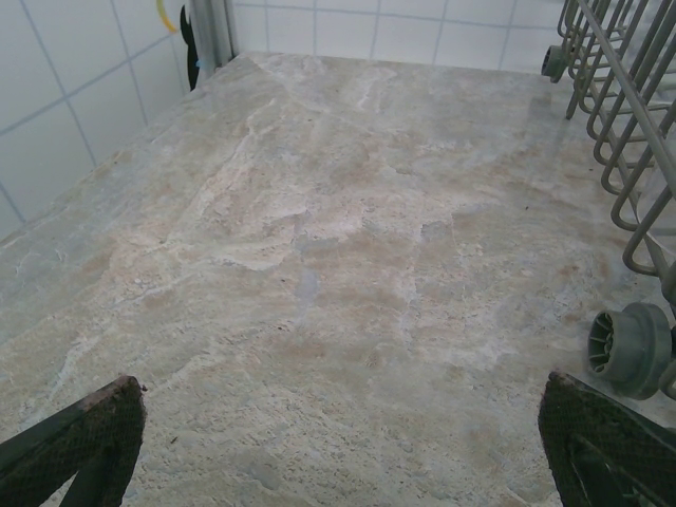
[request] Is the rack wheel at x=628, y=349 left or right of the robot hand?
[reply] Hmm, right.
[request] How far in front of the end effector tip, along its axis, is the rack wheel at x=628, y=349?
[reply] Something like 0.047 m.
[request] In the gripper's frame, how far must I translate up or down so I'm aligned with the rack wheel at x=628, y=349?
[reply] Shift 0.026 m down.
